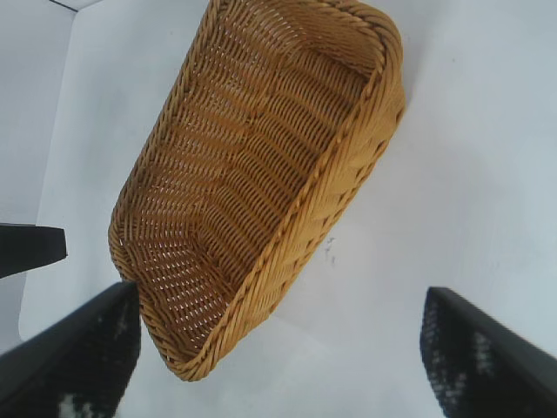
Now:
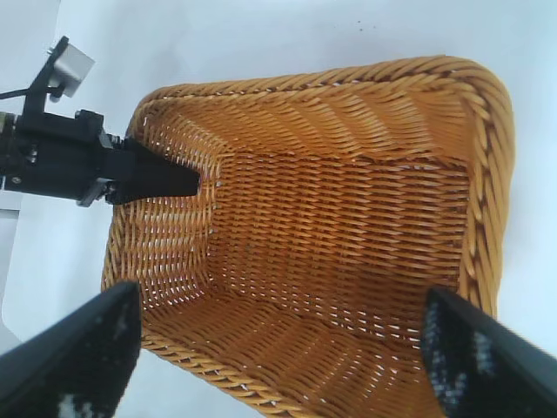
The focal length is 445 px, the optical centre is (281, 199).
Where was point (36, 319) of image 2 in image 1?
hidden
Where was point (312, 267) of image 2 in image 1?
moved
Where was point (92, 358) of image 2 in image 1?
on the gripper
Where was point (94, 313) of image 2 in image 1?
on the gripper
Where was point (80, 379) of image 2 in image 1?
on the gripper
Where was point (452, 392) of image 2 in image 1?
on the gripper
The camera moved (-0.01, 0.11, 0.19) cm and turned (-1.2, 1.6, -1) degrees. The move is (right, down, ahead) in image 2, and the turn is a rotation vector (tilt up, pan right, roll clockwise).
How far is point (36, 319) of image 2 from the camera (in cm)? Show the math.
Same point in image 1: hidden, so can't triangulate
Depth by eye: about 64.9 cm
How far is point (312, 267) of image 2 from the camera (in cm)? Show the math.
Same point in image 1: it moved, so can't triangulate
Depth by eye: about 35.9 cm
